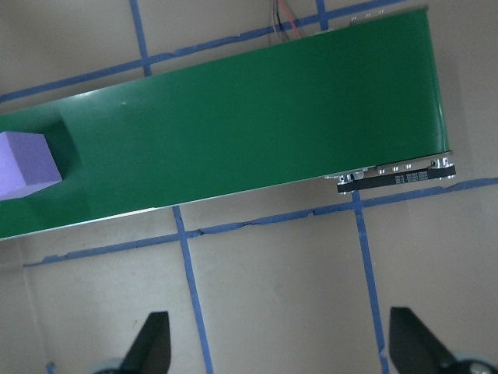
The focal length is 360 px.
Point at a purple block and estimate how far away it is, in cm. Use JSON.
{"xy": [28, 169], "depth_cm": 38.5}
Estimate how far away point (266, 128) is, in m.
0.385
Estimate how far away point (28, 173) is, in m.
0.384
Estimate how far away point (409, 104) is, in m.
0.365
